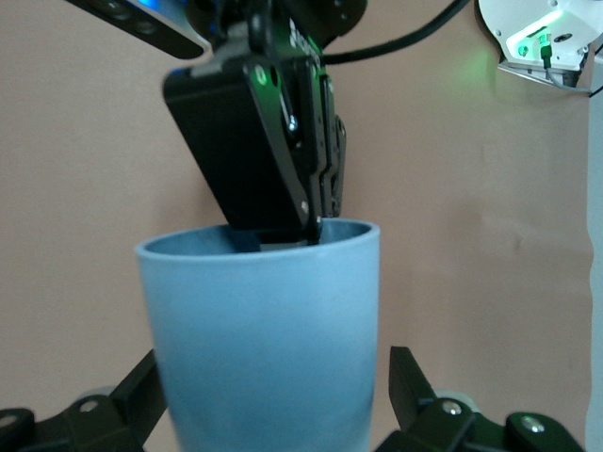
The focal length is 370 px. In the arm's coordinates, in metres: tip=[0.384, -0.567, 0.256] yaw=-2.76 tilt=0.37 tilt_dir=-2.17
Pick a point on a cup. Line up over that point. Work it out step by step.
Cup: at (268, 348)
Going straight down, the gripper lands at: (281, 368)
Offset right in the image ~ -0.018 m
Offset up in the image ~ 0.020 m
Image right, in the arm's axes = (cos(yaw), sin(yaw)) = (cos(-2.76), sin(-2.76)) = (-0.928, -0.372)
Image up, in the arm's axes = (-sin(yaw), cos(yaw)) = (0.372, -0.928)
Move = offset right * image right + offset up * image up = -0.018 * (-0.928, -0.372) + 0.020 * (0.372, -0.928) = (0.024, -0.012) m
Target = tip + move = (0.384, -0.567) + (0.024, -0.012) = (0.408, -0.579) m
Distance to move = sqrt(0.024**2 + (-0.012)**2) = 0.027 m
Lined up before the move (within 0.02 m)? 0.027 >= 0.02, so no
